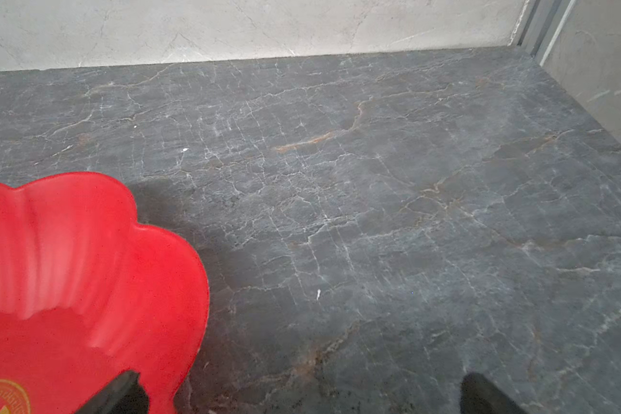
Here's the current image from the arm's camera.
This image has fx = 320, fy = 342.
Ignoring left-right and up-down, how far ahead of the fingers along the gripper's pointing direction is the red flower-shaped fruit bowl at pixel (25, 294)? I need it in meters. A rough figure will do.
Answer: It's 0.09 meters.
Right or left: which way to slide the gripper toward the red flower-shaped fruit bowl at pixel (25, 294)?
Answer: Easy: left.
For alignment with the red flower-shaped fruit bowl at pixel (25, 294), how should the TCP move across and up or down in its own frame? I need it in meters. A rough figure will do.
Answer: Move 0.17 meters to the left and 0.05 meters down.
